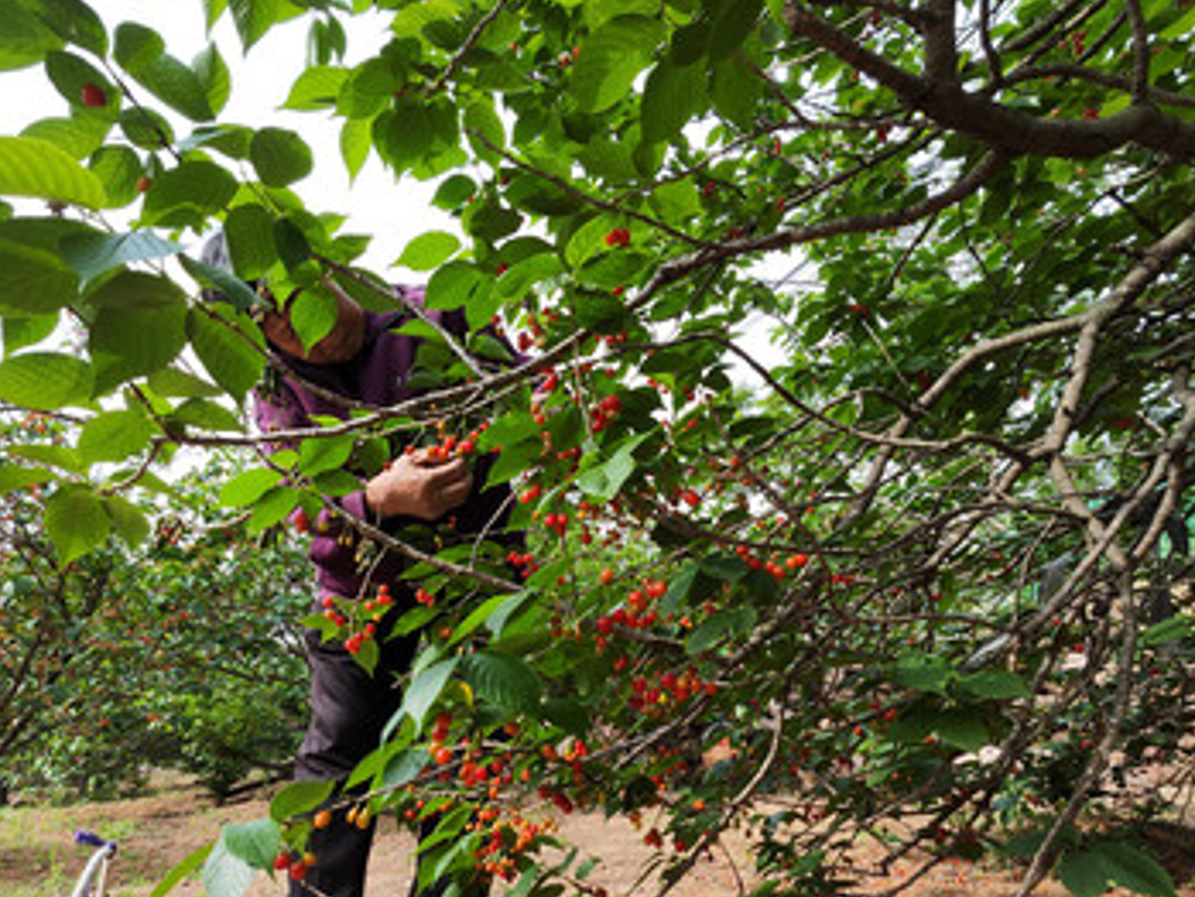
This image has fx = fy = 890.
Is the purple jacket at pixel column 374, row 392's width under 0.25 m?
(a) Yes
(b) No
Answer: b
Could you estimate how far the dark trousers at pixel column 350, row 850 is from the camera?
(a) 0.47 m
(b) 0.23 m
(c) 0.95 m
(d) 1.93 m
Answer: d
